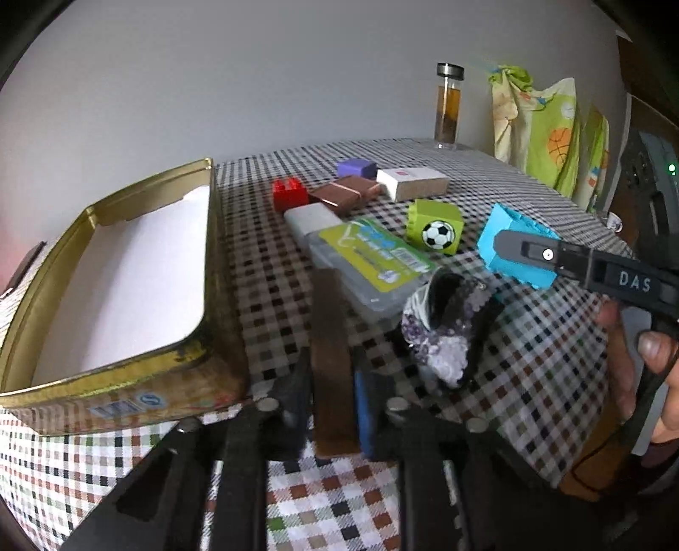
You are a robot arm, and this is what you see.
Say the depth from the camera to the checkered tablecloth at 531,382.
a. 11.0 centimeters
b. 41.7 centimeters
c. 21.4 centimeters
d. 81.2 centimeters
a. 11.0 centimeters
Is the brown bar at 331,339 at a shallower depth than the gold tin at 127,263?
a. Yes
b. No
a. Yes
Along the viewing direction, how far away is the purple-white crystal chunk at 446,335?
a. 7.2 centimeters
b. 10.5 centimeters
b. 10.5 centimeters
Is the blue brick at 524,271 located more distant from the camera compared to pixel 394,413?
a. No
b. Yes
b. Yes
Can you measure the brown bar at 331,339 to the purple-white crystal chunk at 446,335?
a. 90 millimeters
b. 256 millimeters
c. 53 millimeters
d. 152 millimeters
c. 53 millimeters
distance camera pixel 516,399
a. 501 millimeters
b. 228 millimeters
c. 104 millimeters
c. 104 millimeters
